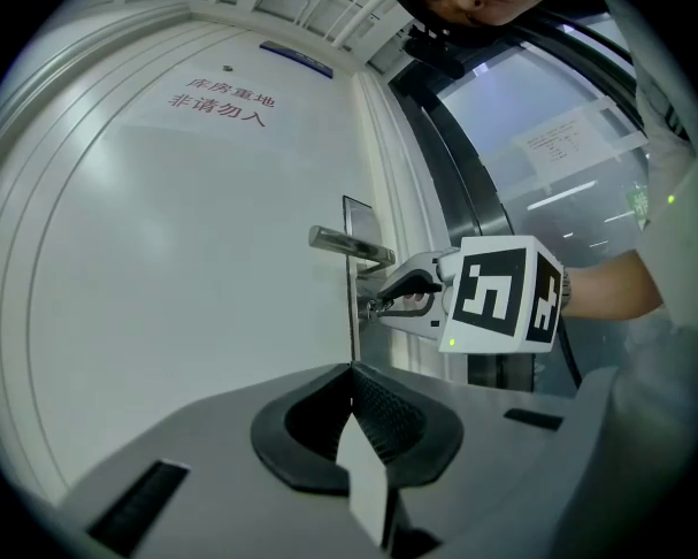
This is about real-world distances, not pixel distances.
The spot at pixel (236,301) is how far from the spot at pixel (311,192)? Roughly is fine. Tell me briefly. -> Best guess: 19 cm.
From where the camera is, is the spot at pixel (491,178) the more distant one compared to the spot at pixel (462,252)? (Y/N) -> Y
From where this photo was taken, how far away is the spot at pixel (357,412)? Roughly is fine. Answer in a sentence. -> The depth is 9 cm.
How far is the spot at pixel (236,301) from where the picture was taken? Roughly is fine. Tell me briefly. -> Somewhere near 17 cm.
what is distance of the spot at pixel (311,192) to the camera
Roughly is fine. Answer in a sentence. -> The spot at pixel (311,192) sits about 25 cm away.
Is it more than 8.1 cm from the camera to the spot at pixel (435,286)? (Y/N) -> Y
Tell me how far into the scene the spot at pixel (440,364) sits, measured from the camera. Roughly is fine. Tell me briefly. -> About 28 cm from the camera.
